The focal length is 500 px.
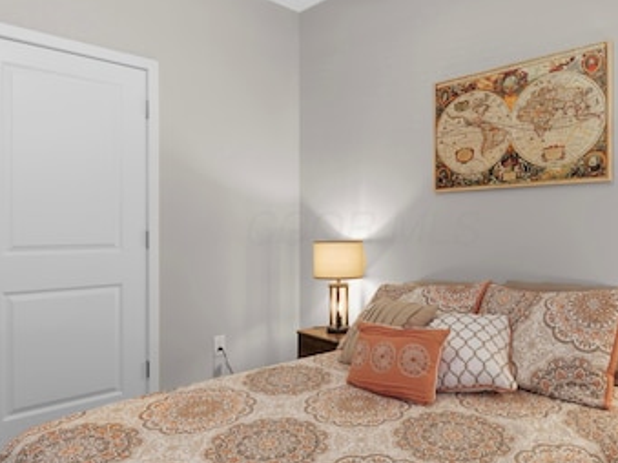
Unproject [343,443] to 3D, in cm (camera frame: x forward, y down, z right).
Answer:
(139, 59, 10)

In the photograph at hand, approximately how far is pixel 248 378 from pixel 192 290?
134 cm

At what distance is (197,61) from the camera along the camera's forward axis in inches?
129

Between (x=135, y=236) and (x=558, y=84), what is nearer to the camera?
(x=558, y=84)

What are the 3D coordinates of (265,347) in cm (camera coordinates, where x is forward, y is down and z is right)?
(361, 82, -29)

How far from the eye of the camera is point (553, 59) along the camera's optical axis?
222 cm

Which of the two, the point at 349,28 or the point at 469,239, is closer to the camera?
the point at 469,239

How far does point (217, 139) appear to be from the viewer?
133 inches

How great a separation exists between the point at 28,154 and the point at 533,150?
252 cm

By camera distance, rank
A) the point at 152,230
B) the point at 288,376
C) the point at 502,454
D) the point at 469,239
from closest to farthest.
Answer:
1. the point at 502,454
2. the point at 288,376
3. the point at 469,239
4. the point at 152,230

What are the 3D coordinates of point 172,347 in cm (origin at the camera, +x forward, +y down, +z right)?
(321, 71, -82)

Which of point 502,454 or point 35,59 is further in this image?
point 35,59

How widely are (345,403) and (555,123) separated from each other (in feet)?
5.19

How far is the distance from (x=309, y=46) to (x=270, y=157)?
0.87 meters

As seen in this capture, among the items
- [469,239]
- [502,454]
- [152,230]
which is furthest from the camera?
[152,230]

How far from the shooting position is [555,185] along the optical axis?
223cm

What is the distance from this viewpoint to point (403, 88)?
9.71 ft

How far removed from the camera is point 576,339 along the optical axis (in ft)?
5.60

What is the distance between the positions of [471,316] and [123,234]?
2.04m

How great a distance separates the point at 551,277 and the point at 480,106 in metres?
0.95

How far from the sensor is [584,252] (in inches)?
84.3

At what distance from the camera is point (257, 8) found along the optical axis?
11.6 ft

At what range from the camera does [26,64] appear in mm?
2704
